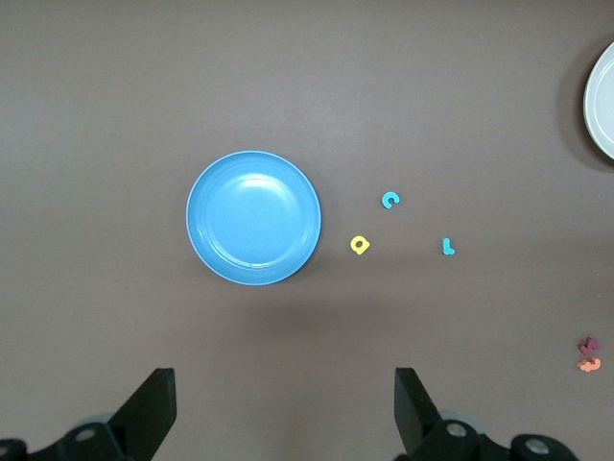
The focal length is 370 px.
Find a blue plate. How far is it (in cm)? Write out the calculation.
Position in the image: (252, 213)
Edges: (186, 218), (320, 218)
Size in pixels = 320 - 186 = 134 px
Physical size ≈ 19.8 cm
Distance = focal length × physical size / size in pixels = 370 × 19.8 / 134 = 54.7 cm
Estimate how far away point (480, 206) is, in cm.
55.4
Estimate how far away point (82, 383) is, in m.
0.617
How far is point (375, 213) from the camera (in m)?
0.560
